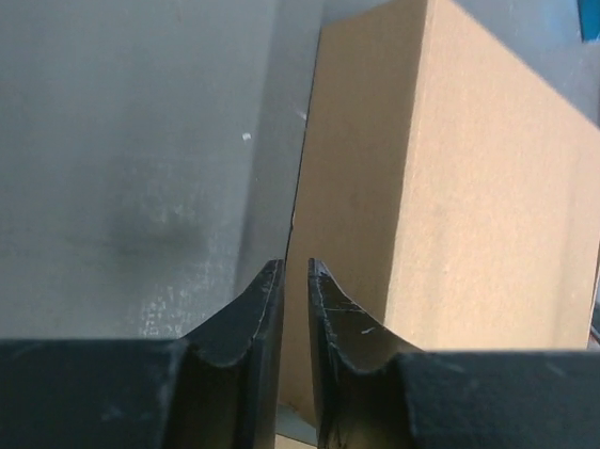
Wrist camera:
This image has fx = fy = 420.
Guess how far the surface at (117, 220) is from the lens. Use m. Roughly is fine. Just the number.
0.15
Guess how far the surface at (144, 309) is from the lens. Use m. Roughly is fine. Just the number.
0.16
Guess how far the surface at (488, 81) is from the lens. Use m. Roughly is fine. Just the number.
0.19
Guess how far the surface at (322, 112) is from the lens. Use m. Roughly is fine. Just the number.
0.19
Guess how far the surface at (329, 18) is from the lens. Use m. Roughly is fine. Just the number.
0.20
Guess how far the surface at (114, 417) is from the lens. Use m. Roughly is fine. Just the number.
0.03
